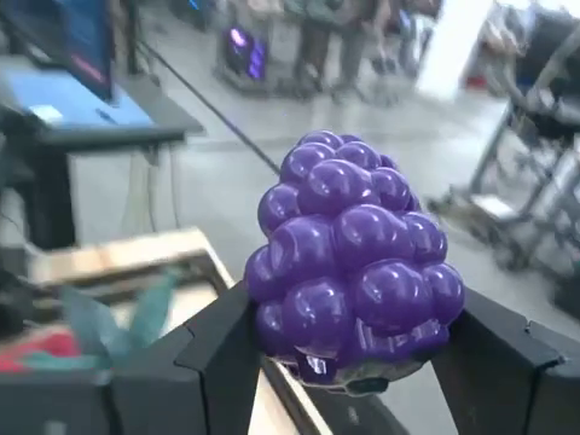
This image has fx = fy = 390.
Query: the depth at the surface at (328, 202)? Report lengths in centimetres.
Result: 9.0 centimetres
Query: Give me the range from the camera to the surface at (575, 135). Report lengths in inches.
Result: 103.1 inches
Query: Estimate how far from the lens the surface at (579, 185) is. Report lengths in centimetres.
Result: 263.8 centimetres
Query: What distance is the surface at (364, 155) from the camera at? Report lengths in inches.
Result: 4.1 inches
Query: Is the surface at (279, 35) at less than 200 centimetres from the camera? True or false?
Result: false
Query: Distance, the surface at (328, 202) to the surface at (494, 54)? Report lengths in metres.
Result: 7.053 metres
